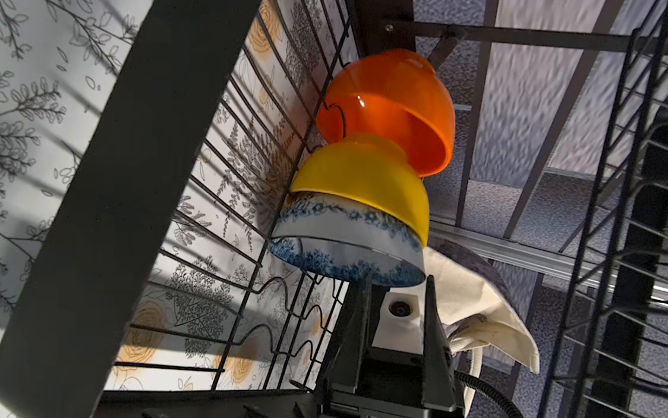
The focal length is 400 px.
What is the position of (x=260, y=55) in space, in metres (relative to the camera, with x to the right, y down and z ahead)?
(-0.049, -0.091, 0.260)

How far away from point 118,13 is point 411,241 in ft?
0.653

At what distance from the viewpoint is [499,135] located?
0.585 meters

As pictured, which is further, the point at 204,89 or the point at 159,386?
the point at 159,386

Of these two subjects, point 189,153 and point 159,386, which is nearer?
point 189,153

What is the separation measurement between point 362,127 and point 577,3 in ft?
0.681

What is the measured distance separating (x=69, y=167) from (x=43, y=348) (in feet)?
0.234

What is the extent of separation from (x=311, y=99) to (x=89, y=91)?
206 mm

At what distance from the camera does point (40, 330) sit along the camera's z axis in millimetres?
111

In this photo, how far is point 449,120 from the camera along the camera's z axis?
0.299 m

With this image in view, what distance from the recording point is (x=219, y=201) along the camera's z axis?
24.0 centimetres

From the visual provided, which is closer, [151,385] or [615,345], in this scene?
[151,385]

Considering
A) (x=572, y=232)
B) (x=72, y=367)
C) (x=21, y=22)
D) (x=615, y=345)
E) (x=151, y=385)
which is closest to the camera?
(x=72, y=367)

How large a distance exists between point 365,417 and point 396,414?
0.066 ft

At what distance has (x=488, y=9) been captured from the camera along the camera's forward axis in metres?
0.409

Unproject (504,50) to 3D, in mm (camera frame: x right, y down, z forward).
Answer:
(165, -146, 448)

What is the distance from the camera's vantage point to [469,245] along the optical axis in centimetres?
88.7

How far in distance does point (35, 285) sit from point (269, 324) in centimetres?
26.1

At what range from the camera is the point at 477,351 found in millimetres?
675

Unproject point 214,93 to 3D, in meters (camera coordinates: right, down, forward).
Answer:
(-0.038, -0.033, 0.123)

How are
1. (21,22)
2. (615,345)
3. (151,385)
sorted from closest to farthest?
(21,22), (151,385), (615,345)

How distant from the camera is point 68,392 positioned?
0.331 feet

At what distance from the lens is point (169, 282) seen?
0.723 ft
